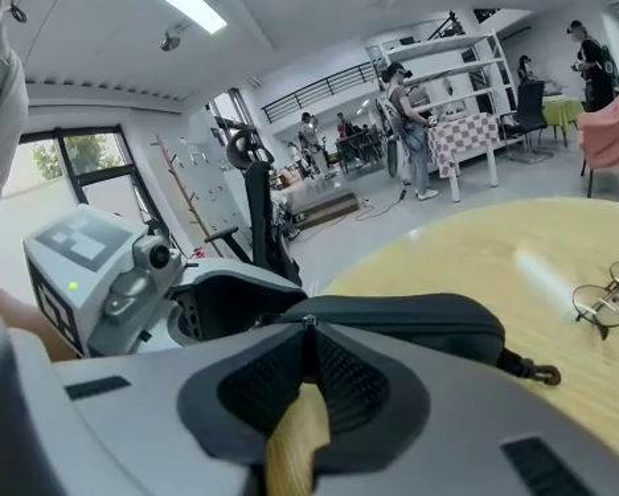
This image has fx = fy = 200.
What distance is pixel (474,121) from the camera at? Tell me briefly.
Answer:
Depth: 1.30 m.
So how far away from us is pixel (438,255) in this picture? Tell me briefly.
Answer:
Approximately 0.25 m.
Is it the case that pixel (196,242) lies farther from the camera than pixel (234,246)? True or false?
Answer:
True
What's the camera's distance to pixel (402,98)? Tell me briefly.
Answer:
Somewhere near 1.50 m.
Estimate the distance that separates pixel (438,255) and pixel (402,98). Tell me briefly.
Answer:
roughly 2.04 m
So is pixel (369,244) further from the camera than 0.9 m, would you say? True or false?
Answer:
True
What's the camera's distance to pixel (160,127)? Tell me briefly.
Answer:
2.31 m, roughly.
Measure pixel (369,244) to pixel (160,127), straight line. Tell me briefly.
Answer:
Around 3.40 m.
